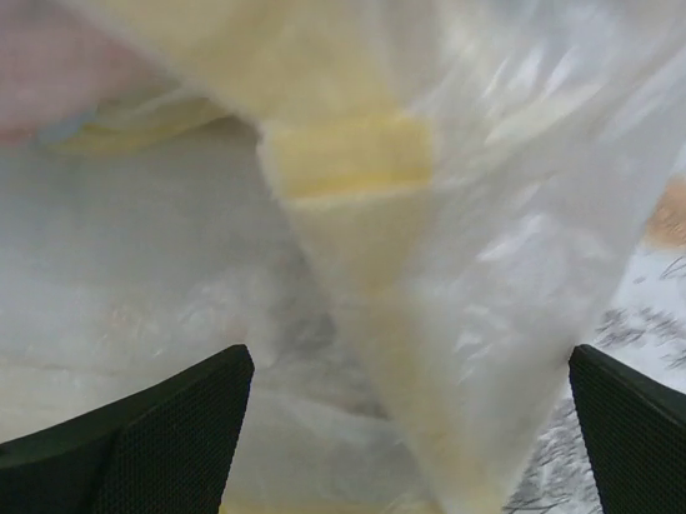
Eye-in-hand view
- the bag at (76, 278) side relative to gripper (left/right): Left.
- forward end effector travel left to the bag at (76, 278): 5.8 centimeters.
